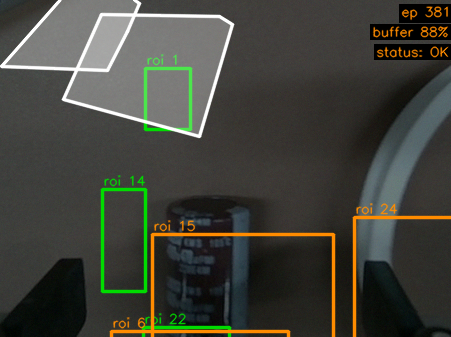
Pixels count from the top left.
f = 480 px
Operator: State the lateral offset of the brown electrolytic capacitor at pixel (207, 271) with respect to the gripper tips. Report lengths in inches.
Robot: left 0.2
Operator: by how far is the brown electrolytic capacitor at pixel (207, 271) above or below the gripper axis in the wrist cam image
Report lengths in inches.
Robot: up 0.3
